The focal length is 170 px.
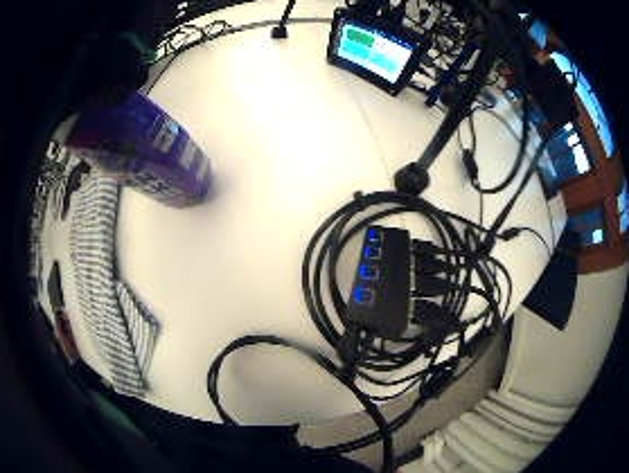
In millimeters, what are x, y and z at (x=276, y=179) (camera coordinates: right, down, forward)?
(-37, -56, 158)

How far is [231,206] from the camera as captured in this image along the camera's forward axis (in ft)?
0.52

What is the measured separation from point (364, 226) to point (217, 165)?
0.17 m

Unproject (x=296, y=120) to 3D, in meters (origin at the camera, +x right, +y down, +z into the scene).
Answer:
(-0.021, -0.128, 0.164)

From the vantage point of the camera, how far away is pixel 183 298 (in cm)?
14.9

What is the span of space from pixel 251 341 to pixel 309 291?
0.235ft

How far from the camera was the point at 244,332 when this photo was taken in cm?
14.3

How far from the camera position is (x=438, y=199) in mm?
150

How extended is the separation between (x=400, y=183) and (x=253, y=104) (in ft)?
0.64

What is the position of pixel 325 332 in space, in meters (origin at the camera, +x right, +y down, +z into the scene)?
(0.009, 0.078, 0.126)

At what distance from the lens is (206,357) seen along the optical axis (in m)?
0.14

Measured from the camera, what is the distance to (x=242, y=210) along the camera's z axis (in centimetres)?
15.7

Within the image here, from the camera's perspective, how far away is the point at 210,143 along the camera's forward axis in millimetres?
168

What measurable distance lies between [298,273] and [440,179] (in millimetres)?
180

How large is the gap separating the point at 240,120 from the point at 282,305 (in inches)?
8.29

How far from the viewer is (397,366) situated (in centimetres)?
12.0

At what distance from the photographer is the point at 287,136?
162 mm

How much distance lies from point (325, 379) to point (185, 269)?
182 mm
